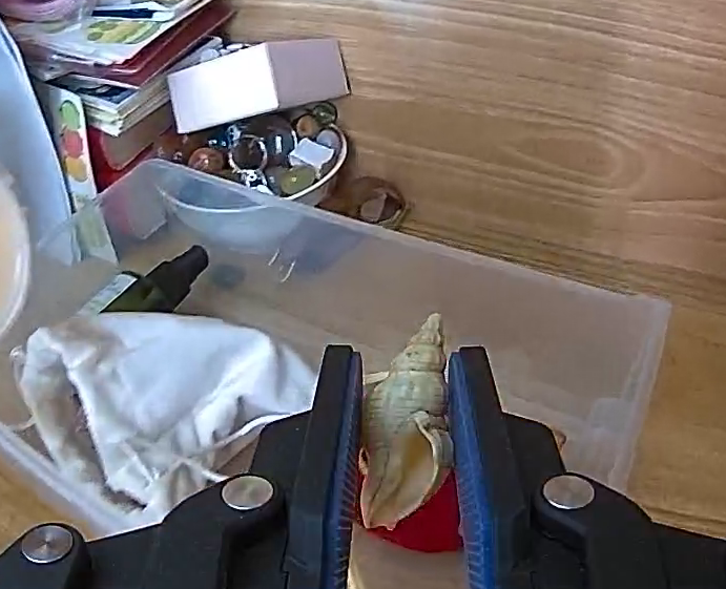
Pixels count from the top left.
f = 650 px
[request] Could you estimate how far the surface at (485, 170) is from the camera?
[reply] 0.361 metres
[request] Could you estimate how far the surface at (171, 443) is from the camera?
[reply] 0.220 metres
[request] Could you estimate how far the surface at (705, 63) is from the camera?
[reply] 0.268 metres
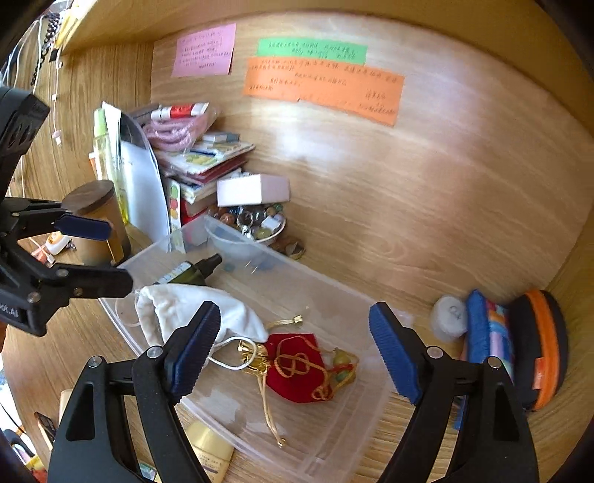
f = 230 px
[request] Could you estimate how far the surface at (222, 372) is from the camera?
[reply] 0.193 metres
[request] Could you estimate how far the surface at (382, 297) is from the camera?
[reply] 0.303 metres
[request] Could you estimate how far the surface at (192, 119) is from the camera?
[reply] 0.255 metres
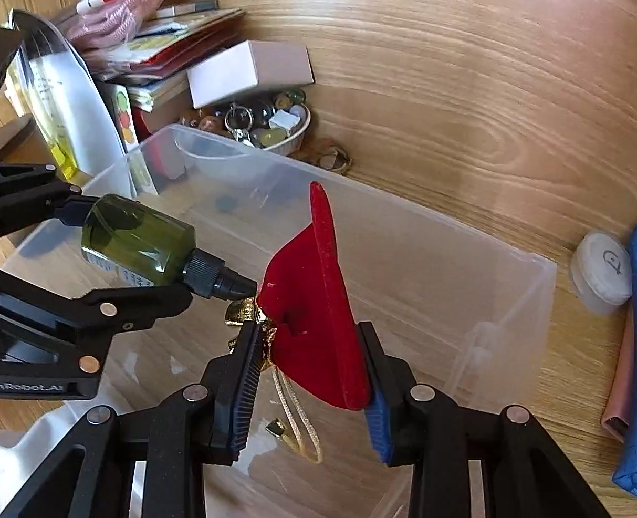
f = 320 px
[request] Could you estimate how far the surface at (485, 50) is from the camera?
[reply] 0.163 metres
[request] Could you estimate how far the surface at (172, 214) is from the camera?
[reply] 0.252 metres
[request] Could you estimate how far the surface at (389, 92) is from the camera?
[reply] 0.224 metres
